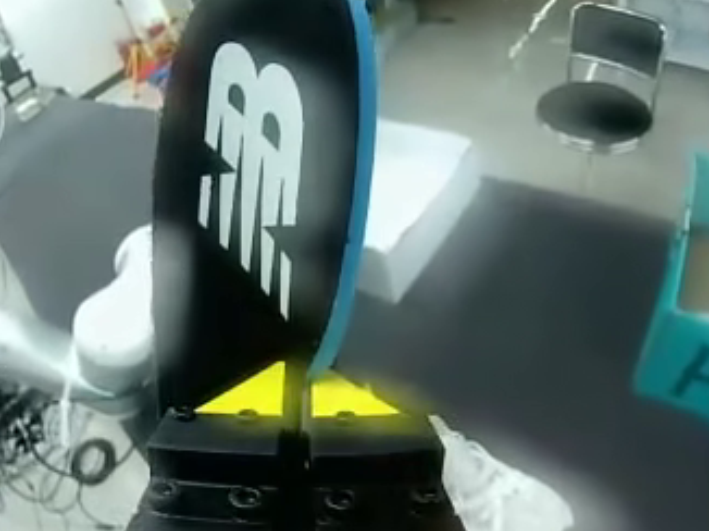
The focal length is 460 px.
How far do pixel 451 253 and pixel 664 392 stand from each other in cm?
37.9

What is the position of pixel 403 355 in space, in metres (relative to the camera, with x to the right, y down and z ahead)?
(0.064, 0.118, 0.591)

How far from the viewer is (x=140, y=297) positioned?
19.67 inches

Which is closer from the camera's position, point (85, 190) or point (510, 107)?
point (85, 190)

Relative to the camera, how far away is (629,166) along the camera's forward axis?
1751 millimetres

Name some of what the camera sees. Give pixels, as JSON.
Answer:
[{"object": "insole", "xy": [257, 194]}]

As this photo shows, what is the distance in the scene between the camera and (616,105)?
1.177 metres

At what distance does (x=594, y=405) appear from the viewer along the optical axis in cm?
47.5

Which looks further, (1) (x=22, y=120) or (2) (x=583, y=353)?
(1) (x=22, y=120)

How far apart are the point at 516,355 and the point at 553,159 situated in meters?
1.665

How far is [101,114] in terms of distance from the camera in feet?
5.074

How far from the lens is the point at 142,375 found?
19.48 inches

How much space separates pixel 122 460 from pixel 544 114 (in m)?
1.768

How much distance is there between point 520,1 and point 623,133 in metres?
3.064

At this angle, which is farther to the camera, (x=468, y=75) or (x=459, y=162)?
(x=468, y=75)

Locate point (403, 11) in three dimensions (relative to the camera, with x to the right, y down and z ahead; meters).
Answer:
(0.438, -2.021, 3.301)

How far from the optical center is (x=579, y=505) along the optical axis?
403mm

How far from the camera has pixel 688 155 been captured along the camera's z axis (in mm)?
1698
